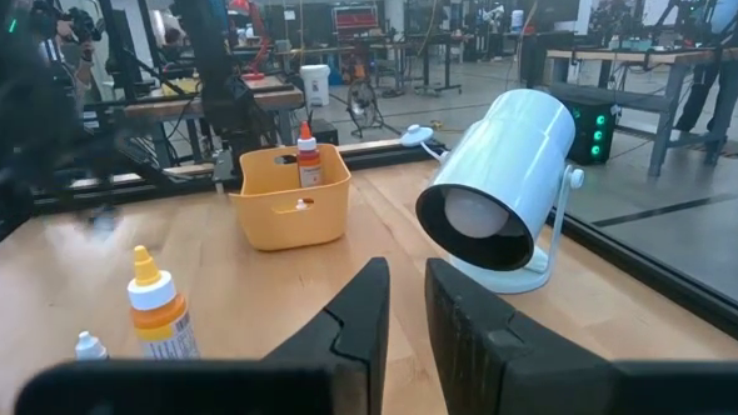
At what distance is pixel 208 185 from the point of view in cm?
68.7

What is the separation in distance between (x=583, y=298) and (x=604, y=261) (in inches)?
3.13

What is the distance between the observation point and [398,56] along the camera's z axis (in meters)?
4.09

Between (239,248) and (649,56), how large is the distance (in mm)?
2745

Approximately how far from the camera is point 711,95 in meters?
2.95

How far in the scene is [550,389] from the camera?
0.150ft

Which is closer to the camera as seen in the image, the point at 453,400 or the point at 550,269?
the point at 453,400

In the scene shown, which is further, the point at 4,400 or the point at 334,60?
the point at 334,60

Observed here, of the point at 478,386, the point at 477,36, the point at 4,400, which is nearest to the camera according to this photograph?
the point at 478,386

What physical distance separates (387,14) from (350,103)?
92.0 centimetres

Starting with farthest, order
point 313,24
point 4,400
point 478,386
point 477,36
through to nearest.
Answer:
point 477,36, point 313,24, point 4,400, point 478,386

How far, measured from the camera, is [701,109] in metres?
2.89

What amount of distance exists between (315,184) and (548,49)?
10.942 ft

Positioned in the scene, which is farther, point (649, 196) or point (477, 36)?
point (477, 36)

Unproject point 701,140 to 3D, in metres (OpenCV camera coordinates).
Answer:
(2.336, -0.470, 2.828)

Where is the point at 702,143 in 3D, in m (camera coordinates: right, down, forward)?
(2.361, -0.456, 2.847)

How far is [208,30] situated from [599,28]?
316.4 cm

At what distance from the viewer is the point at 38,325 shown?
0.37m

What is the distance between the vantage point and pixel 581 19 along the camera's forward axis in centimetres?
305.2

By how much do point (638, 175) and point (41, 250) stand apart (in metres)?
3.13

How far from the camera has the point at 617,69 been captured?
3.25m

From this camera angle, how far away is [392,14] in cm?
394.1

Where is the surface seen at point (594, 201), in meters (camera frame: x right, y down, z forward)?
(1.326, -0.033, 2.374)
